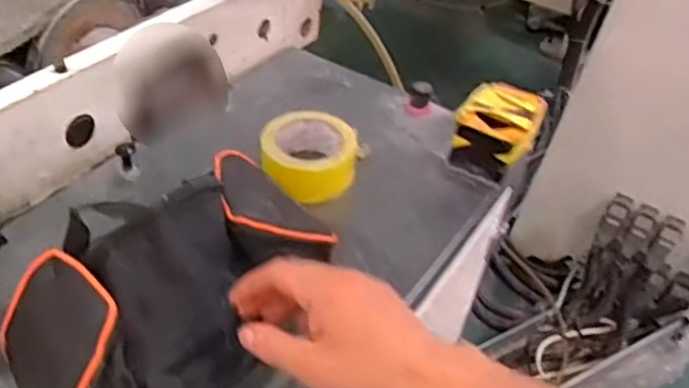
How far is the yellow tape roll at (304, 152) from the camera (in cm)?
74.0
